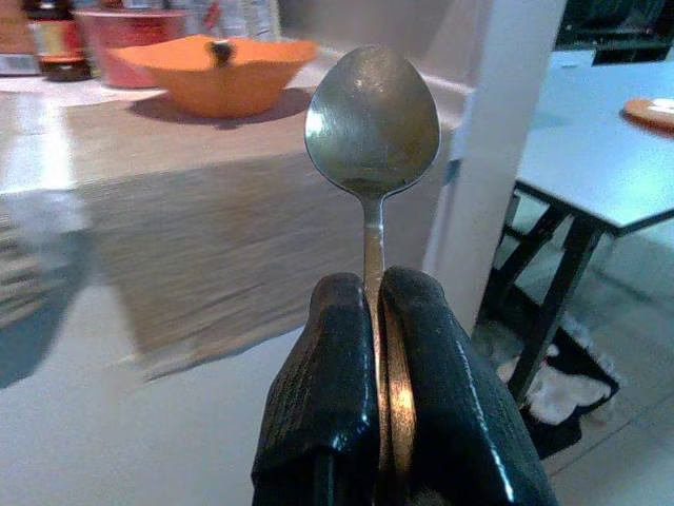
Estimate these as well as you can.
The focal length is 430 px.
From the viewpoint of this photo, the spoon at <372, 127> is 12.6 cm away.
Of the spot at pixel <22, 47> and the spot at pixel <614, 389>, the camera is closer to the spot at pixel <22, 47>.
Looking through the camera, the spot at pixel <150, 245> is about 33.8 cm away.
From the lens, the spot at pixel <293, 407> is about 6.1 cm away.
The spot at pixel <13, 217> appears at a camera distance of 27.8 cm.
